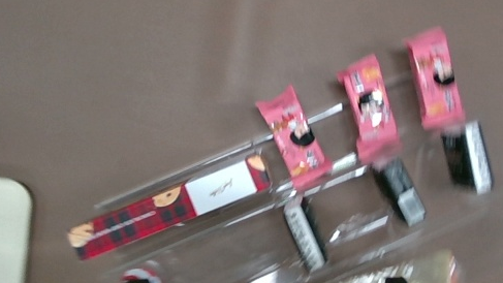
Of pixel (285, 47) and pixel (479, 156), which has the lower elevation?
Pixel (285, 47).

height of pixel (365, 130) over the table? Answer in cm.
6.5 cm.

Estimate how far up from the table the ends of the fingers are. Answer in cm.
41.9 cm.

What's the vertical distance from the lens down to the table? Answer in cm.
57.4 cm.

